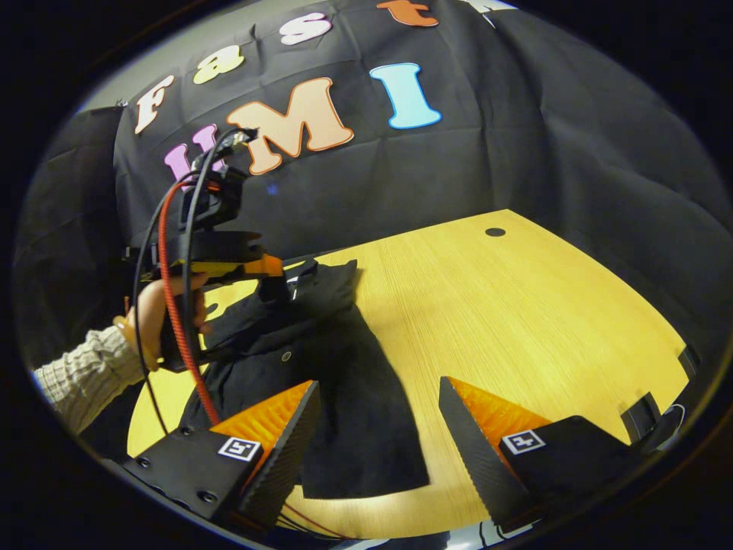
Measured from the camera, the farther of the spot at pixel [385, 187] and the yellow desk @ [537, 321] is the spot at pixel [385, 187].
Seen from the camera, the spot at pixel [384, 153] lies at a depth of 0.686 meters.
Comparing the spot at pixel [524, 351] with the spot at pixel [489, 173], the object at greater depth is the spot at pixel [489, 173].
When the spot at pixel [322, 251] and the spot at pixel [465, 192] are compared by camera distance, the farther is the spot at pixel [322, 251].
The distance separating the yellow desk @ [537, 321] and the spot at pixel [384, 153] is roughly 0.657 meters.
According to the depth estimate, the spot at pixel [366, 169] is 0.718 meters from the camera.
